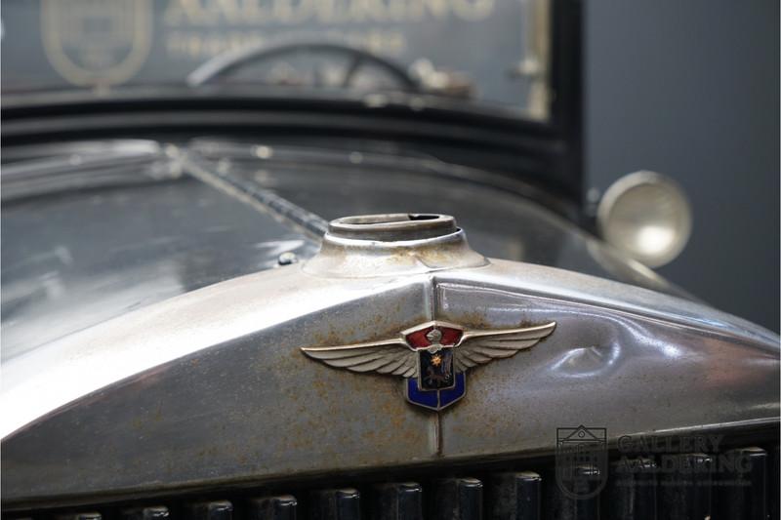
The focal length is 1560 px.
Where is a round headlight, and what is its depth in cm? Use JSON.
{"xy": [645, 218], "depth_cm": 240.0}
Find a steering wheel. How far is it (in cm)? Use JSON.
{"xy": [298, 48], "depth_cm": 271.8}
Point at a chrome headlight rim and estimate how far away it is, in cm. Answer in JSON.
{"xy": [620, 196], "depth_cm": 234.3}
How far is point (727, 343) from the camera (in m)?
1.448
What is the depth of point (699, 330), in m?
1.442
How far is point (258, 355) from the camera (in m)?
1.343
